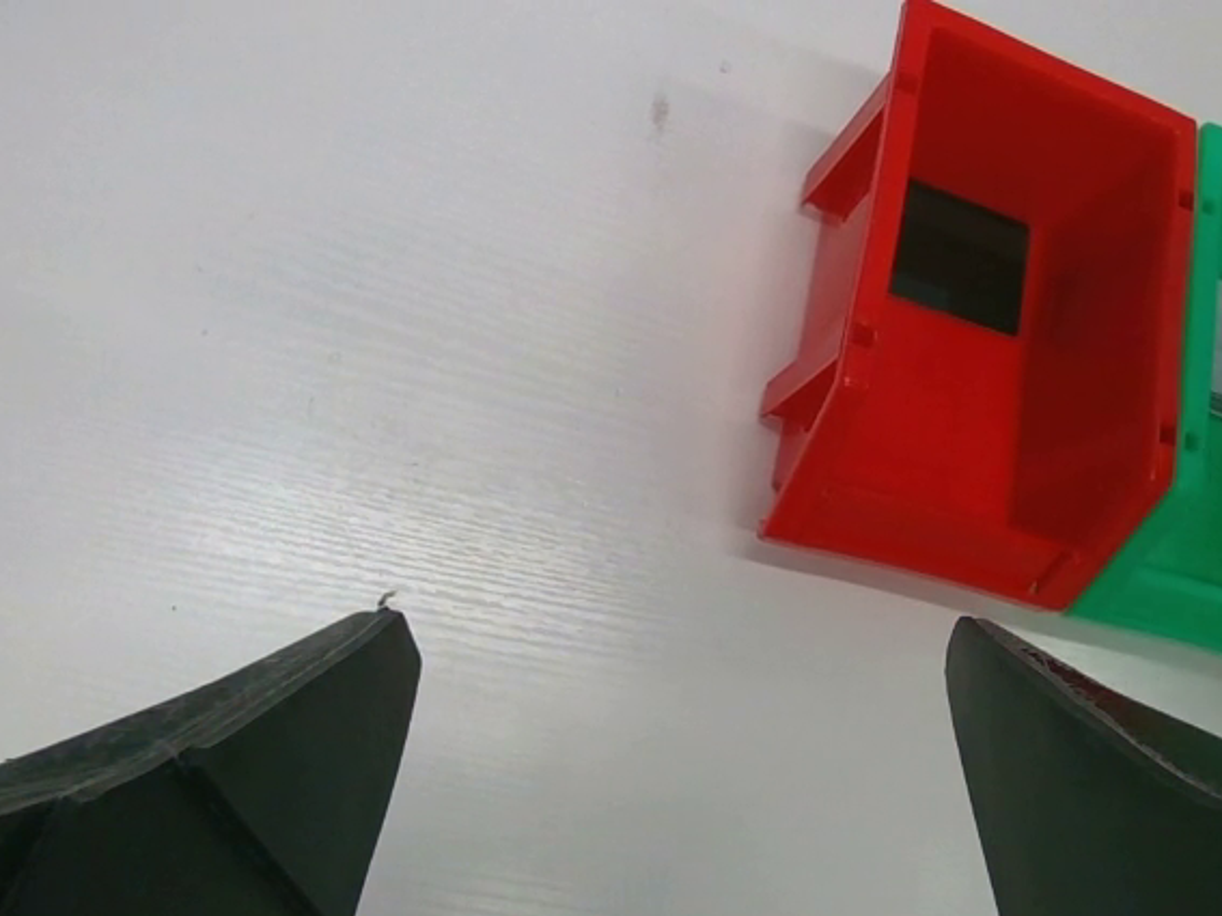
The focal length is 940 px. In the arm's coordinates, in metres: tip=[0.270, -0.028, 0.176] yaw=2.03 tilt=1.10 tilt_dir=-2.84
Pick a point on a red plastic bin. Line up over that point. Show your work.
Red plastic bin: pixel (977, 404)
Spot straight below the gripper: (547, 669)
Gap right in the image ≈ 0.166 m
Gap up in the image ≈ 0.109 m
Image right, in the arm's axes = (cos(yaw), sin(yaw)) = (cos(2.03), sin(2.03)) = (-0.443, 0.896)
Image up, in the arm's axes = (-sin(yaw), cos(yaw)) = (-0.896, -0.443)
Move = gap right · image right + gap up · image up = 0.166 · (-0.443, 0.896) + 0.109 · (-0.896, -0.443) = (-0.171, 0.100) m
Target = tip + move = (0.270, -0.028) + (-0.171, 0.100) = (0.099, 0.072) m
Distance to move = √((-0.171)² + 0.100²) = 0.198 m
Lined up to begin with (within 0.02 m)? 0.198 ≥ 0.02, so no
